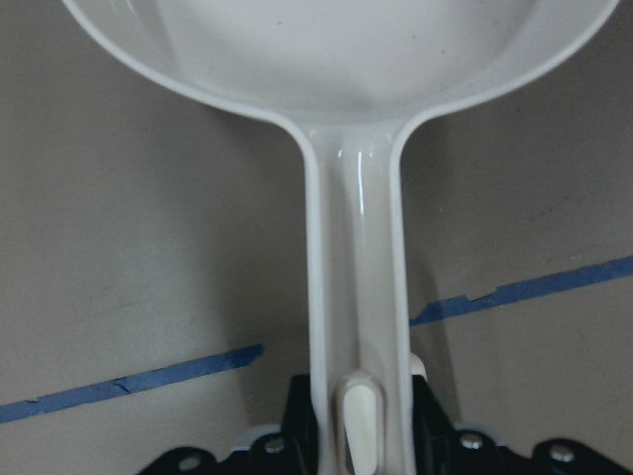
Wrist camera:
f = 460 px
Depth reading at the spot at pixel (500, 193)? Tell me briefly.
Looks like 236 millimeters.

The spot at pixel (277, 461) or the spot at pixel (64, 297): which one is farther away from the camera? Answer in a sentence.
That would be the spot at pixel (64, 297).

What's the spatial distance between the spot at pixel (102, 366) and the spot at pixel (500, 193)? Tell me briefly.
Around 230 millimeters, point to point.

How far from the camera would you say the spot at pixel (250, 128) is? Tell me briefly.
Roughly 234 millimeters from the viewpoint.

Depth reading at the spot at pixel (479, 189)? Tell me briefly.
236 millimeters.

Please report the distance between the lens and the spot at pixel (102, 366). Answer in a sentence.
I'd say 253 millimeters.

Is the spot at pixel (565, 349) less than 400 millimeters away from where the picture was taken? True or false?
true

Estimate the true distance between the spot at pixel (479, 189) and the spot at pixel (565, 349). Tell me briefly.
98 millimeters or so.

